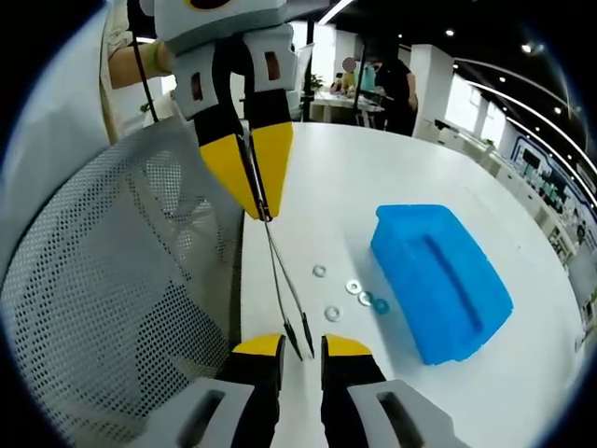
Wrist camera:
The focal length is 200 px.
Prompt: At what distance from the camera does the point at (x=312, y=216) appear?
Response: Estimated at 10 in.

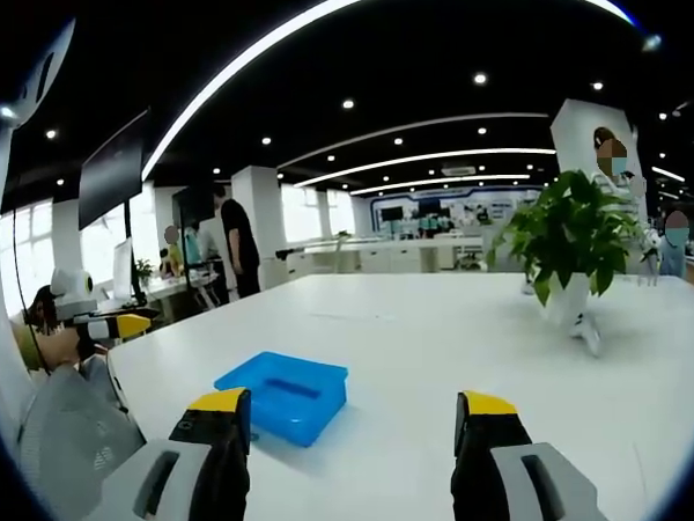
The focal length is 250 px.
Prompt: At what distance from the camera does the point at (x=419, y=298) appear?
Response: Estimated at 30 in.

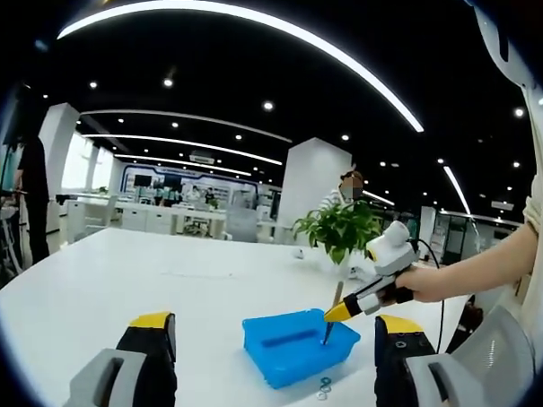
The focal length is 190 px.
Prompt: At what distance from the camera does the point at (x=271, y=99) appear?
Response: Estimated at 105 in.

